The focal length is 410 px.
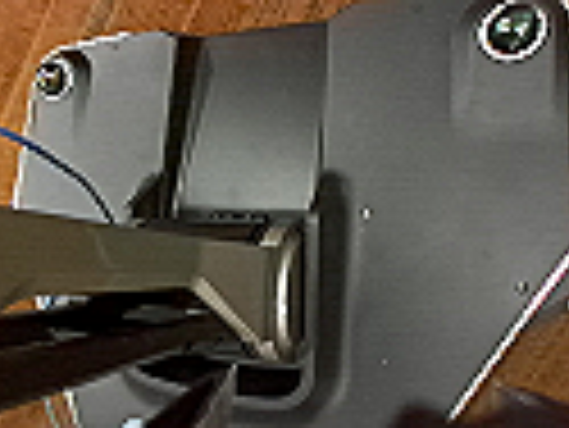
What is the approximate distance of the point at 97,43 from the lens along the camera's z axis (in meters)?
0.540

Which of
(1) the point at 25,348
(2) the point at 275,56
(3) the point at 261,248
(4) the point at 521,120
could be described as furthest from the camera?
(2) the point at 275,56

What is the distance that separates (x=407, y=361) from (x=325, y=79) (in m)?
0.286

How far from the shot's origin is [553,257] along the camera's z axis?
34.4 centimetres

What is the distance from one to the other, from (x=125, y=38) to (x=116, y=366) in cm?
44.2

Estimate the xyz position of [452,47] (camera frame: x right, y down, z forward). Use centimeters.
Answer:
(16.1, -15.9, 38.6)

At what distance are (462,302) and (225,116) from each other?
0.333 m

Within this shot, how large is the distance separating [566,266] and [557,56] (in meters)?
0.185

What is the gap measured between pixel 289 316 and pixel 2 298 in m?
0.214

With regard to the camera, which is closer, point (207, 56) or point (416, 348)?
point (416, 348)

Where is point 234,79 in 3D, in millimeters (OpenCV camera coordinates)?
(-60, -162, 499)

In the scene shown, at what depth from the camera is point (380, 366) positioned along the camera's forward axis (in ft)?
1.213

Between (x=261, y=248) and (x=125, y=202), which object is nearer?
(x=261, y=248)

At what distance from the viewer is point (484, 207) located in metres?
0.364

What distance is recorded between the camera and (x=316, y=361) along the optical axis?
1.248 feet

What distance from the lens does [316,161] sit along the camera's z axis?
0.440 metres

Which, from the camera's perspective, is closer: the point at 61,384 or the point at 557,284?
the point at 61,384

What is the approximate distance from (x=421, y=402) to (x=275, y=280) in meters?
0.173

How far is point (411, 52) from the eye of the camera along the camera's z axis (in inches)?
15.64

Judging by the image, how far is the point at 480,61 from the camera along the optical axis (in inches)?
14.83

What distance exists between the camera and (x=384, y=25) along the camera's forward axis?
40.7cm

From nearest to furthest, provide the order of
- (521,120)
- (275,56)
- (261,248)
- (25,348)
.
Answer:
(25,348)
(261,248)
(521,120)
(275,56)

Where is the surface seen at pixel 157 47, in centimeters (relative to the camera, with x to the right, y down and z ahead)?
(-15.4, -20.2, 50.3)
